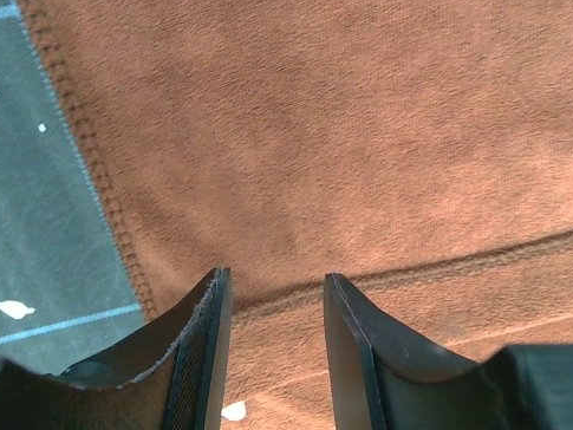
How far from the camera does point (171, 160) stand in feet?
0.522

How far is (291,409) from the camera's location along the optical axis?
211mm

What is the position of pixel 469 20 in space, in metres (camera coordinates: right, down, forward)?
(0.059, -0.062, 0.149)

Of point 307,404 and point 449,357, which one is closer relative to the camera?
point 449,357

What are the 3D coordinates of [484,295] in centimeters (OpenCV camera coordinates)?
(8.3, 3.4, 19.3)

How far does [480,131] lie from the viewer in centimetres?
16.2

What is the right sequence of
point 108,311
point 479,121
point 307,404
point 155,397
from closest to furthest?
point 155,397 → point 479,121 → point 108,311 → point 307,404

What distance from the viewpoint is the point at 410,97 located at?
0.510ft

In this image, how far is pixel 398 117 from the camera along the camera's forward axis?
15.7cm

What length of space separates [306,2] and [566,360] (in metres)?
0.135

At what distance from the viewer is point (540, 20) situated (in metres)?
0.149

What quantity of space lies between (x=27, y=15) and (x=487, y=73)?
14.3cm

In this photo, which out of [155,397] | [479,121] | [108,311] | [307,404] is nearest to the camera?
[155,397]

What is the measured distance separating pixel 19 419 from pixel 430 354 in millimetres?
63

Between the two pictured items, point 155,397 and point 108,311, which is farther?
point 108,311

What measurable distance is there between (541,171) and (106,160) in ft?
0.510

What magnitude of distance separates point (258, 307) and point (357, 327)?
8.7 centimetres

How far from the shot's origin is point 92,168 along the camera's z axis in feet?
0.496

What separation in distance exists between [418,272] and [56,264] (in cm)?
13.8

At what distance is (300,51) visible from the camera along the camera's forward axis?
5.90 inches

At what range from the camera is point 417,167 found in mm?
164

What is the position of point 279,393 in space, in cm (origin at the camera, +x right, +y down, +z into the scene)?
(-0.3, 8.1, 20.7)

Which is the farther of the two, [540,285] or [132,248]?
[540,285]
